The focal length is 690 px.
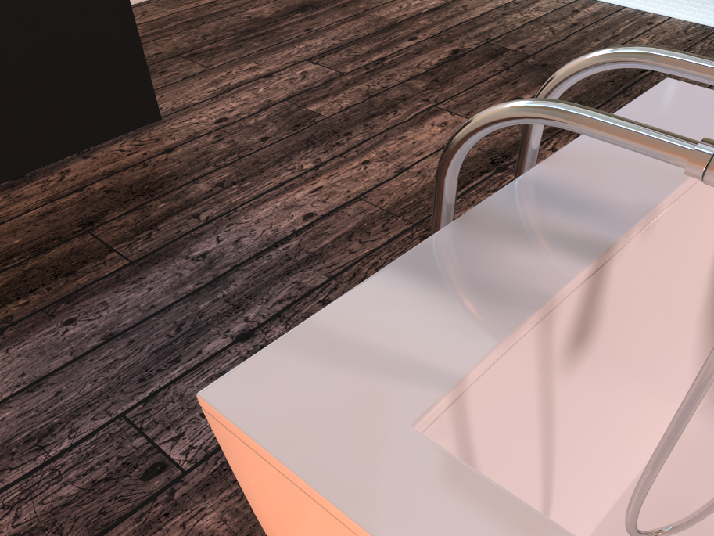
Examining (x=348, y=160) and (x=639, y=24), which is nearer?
(x=348, y=160)

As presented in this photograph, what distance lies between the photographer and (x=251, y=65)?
8.97 feet

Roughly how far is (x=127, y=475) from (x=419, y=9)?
2.57 metres

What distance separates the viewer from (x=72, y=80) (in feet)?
6.86

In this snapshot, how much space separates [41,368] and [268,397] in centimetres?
114

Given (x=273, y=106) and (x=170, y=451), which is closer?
(x=170, y=451)

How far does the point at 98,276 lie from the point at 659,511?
4.48 ft

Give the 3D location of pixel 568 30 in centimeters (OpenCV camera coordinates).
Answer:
(90, -101, 295)

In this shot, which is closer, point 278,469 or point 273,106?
point 278,469

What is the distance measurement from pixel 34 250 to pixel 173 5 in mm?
1902

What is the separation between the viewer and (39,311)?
1631 millimetres

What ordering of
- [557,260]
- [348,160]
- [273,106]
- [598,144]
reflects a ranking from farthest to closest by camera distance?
[273,106] > [348,160] > [598,144] > [557,260]

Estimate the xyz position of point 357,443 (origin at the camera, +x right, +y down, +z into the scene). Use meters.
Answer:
(0.00, 0.13, 0.49)

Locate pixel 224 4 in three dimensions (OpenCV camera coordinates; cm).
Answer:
(-62, -124, 331)

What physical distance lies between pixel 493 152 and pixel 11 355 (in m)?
1.45

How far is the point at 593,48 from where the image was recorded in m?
2.79

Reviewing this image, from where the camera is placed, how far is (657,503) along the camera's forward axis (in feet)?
2.86

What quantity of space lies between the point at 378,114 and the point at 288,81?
1.42ft

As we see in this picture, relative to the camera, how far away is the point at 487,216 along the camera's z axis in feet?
2.31

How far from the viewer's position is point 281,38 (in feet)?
9.67

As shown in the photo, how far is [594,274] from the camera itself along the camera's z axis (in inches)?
25.8

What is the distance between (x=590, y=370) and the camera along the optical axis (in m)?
0.73

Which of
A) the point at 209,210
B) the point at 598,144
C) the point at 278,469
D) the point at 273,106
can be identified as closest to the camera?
the point at 278,469
